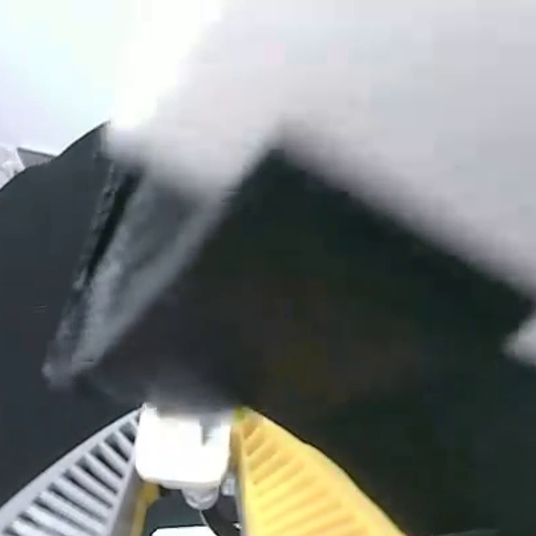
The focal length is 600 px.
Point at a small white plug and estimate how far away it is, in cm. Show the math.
Position in the image: (184, 460)
Edges: (135, 452), (227, 464)
Size in pixels = sqrt((227 - 135)^2 + (464 - 452)^2) = 93 px
Actual size: about 1.7 cm
Distance = focal length * actual size / size in pixels = 600 * 1.7 / 93 = 11.0 cm
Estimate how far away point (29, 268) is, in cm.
42.9
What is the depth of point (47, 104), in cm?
123.8
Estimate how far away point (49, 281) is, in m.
0.409
